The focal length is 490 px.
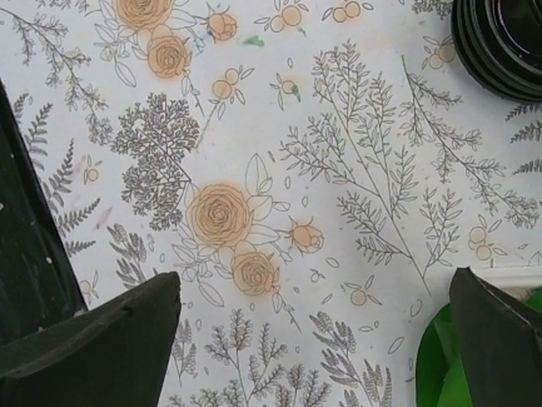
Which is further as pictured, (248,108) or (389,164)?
(248,108)

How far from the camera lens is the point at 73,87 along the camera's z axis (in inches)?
13.27

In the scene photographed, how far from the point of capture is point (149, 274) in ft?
1.049

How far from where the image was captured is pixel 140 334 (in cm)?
12.0

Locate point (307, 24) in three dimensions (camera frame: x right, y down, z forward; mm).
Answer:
(22, -107, 297)

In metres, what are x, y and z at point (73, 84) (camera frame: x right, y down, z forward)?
(-0.128, -0.077, 0.337)

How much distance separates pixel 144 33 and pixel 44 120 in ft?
0.293

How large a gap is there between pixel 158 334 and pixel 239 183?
18.0 cm

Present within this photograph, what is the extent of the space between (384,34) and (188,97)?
0.412 ft

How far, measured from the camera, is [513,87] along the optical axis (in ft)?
0.757

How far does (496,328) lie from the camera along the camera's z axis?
10.7cm

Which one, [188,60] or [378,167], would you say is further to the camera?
[188,60]

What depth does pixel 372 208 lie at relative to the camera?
11.17 inches

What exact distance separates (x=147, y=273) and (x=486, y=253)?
0.680ft

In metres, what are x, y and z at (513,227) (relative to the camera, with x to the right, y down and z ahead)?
(0.136, 0.013, 0.262)

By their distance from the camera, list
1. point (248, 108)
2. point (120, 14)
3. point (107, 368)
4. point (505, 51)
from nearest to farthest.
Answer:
point (107, 368)
point (505, 51)
point (248, 108)
point (120, 14)

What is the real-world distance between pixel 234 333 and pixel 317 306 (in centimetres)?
5.5

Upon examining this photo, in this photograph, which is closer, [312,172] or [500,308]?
[500,308]

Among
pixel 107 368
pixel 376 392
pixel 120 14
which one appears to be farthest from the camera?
pixel 120 14

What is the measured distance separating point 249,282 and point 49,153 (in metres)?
0.160

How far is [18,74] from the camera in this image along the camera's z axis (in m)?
0.348

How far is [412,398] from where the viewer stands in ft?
0.901

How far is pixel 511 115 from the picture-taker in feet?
0.868
